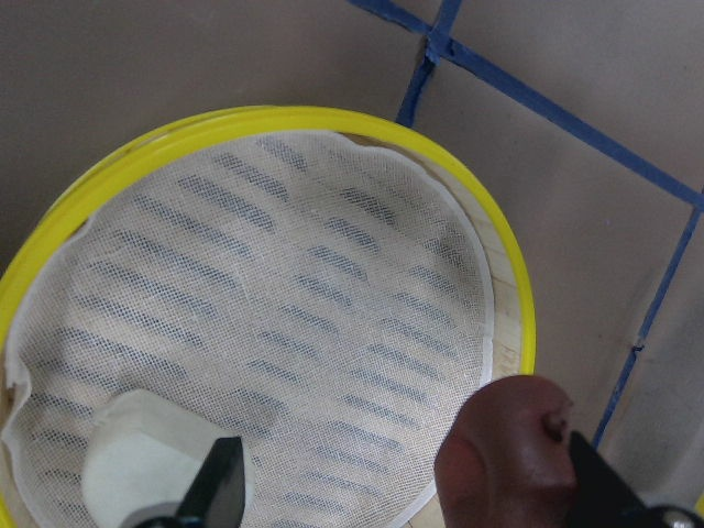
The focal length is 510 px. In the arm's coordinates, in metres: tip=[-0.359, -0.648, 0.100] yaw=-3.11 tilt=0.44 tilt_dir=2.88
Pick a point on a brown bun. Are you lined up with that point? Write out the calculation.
Brown bun: pixel (506, 451)
Spot straight below the gripper: (310, 355)
Offset right in the image ≈ 0.020 m
Offset up in the image ≈ 0.009 m (measured in the arm's xy plane; from this camera angle, the point appears below the landing spot)
Image right, in the arm's axes = (cos(yaw), sin(yaw)) = (cos(-3.11), sin(-3.11)) = (-1.000, -0.032)
Image up, in the arm's axes = (-sin(yaw), cos(yaw)) = (0.032, -1.000)
Move = offset right * image right + offset up * image up = 0.020 * (-1.000, -0.032) + 0.009 * (0.032, -1.000) = (-0.020, -0.010) m
New position = tip + move = (-0.359, -0.648) + (-0.020, -0.010) = (-0.379, -0.658) m
Distance to move = sqrt((-0.020)^2 + (-0.010)^2) = 0.022 m
Lined up (within 0.02 m)? 0.022 >= 0.02, so no
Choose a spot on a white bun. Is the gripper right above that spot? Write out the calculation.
White bun: pixel (144, 462)
Spot straight below the gripper: (310, 355)
Offset right in the image ≈ -0.074 m
Offset up in the image ≈ -0.030 m
Image right, in the arm's axes = (cos(yaw), sin(yaw)) = (cos(-3.11), sin(-3.11)) = (-1.000, -0.032)
Image up, in the arm's axes = (-sin(yaw), cos(yaw)) = (0.032, -1.000)
Move = offset right * image right + offset up * image up = -0.074 * (-1.000, -0.032) + (-0.030) * (0.032, -1.000) = (0.073, 0.032) m
New position = tip + move = (-0.359, -0.648) + (0.073, 0.032) = (-0.286, -0.616) m
Distance to move = sqrt(0.073^2 + 0.032^2) = 0.080 m
Lined up (within 0.02 m)? 0.080 >= 0.02, so no
